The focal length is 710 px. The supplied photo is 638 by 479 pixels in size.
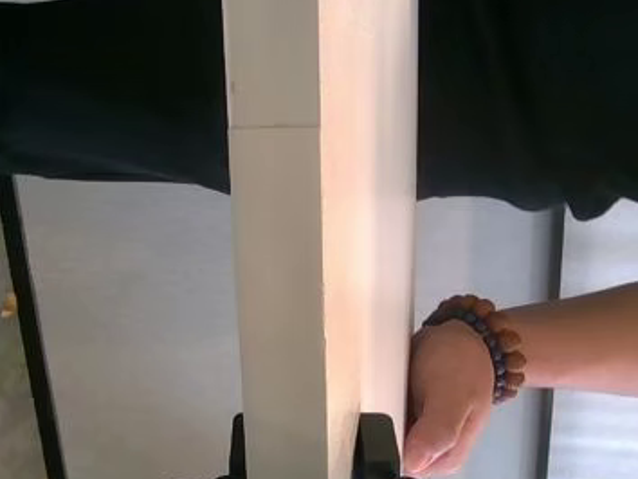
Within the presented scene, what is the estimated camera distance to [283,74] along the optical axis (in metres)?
0.104

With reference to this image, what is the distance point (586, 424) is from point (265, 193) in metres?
1.279

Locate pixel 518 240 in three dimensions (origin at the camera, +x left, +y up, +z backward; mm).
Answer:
(-321, -1, -1183)

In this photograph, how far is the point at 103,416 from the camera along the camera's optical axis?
1.407m

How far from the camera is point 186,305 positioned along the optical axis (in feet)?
4.260

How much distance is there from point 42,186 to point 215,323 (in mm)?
406

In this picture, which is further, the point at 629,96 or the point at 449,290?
the point at 449,290

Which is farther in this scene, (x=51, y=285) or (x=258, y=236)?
(x=51, y=285)

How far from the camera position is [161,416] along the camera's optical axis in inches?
54.52

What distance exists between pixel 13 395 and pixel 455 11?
1.209 meters

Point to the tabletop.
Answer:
(316, 168)

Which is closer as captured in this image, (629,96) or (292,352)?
(292,352)

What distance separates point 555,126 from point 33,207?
1.070m

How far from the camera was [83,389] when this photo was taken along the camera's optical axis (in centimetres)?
139.6

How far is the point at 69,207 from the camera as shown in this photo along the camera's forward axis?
1.274 m

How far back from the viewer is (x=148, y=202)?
124.8 cm

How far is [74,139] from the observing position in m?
0.576

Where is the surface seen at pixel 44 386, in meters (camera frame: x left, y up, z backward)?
(0.559, -0.299, -1.402)
